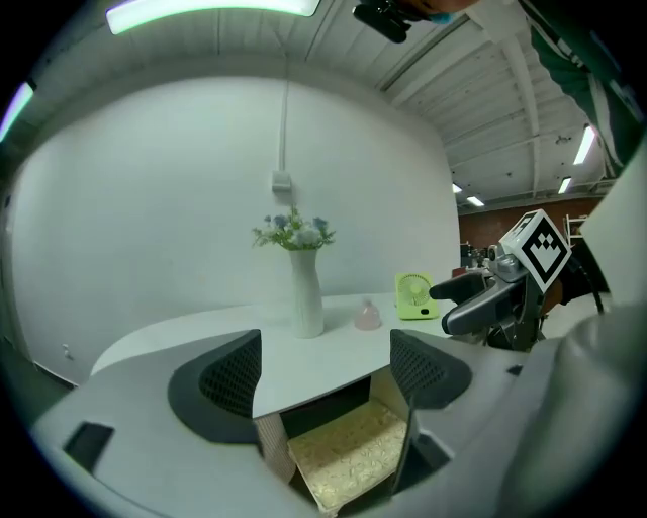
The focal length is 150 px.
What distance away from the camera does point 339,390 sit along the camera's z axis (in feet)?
0.70

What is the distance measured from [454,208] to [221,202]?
2.22 meters

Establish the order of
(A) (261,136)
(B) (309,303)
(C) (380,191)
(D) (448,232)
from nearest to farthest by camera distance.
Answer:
(B) (309,303)
(A) (261,136)
(C) (380,191)
(D) (448,232)

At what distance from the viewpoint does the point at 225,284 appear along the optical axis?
602mm

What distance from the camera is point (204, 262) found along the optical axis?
56.4 centimetres

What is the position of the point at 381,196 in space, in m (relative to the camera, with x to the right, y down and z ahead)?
(0.358, -0.401, 0.961)

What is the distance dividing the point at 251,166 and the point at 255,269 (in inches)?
19.89

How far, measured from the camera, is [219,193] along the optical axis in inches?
23.08

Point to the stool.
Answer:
(349, 460)

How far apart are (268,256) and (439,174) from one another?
1.88m

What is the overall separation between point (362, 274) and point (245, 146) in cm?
95.8

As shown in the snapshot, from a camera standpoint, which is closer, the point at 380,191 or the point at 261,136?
the point at 261,136

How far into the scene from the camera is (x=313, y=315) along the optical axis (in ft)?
1.24

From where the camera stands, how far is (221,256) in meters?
0.60

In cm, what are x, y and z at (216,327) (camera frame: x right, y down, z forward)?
(-36.4, 23.3, 40.5)

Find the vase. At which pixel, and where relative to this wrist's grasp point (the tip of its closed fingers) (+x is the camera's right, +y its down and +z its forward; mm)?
[305,294], offset (-65, 44, 263)

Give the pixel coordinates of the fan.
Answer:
[413, 296]

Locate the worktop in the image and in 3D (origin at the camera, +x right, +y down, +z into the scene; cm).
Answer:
[207,323], at (-42.2, 23.5, 42.6)

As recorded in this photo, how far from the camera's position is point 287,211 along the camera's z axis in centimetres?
71.7

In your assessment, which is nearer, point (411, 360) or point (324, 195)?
point (411, 360)

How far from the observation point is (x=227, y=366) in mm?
51
